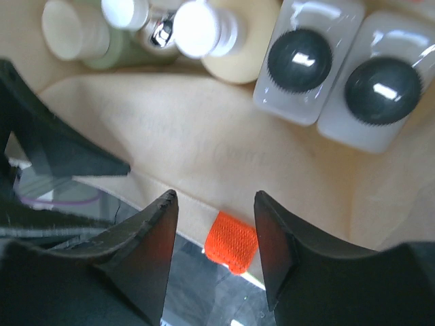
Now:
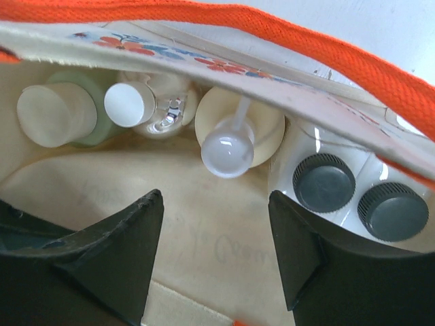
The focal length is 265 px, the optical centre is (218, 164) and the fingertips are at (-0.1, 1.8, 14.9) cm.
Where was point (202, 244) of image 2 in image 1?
[203, 151]
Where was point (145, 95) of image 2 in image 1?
out of view
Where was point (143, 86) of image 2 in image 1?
out of view
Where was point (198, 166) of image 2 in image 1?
[200, 80]
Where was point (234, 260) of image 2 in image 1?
[227, 161]
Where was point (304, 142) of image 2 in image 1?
[283, 18]
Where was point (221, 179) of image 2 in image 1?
[222, 91]
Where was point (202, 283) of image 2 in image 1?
[198, 182]
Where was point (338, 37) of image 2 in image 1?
out of view
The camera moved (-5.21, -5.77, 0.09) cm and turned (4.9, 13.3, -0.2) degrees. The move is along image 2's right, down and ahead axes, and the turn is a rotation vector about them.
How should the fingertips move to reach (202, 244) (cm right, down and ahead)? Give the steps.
Same point in image 1: (203, 151)
Lens distortion: small
Without the rotation = (203, 151) rotated by (-4.9, -13.3, 0.2) degrees = (139, 174)
Disparity in y = 174 - 244 = -70 px
Pixels from centre = 174 - 164 = 10 px
Depth = (focal length · move down - pixels from centre · move ahead) / disparity = (265 · (-5.77) - 10 · 0.09) / (-70) = (-1529.05 - 0.9) / (-70) = -1529.95 / (-70) = 21.9 cm
Right of the camera = (x - centre x) · depth / focal length = (202 - 218) · 21.9 / 265 = -1.3 cm
Down from the camera = (y - centre y) · depth / focal length = (244 - 164) · 21.9 / 265 = 6.6 cm
Offset = (right, down, depth) - fingertips = (-1.3, 6.6, 21.9) - (-0.1, 1.8, 14.9) = (-1.2, 4.8, 7.0) cm
Between the fingers? no
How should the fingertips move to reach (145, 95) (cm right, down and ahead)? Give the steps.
Same point in image 1: out of view, so can't triangulate
Estimated depth ≈ 17.6 cm
Right of the camera = (x - centre x) · depth / focal length = (145 - 218) · 17.6 / 265 = -4.8 cm
Down from the camera = (y - centre y) · depth / focal length = (95 - 164) · 17.6 / 265 = -4.6 cm
Offset = (right, down, depth) - fingertips = (-4.8, -4.6, 17.6) - (-0.1, 1.8, 14.9) = (-4.7, -6.4, 2.7) cm
Between the fingers? no
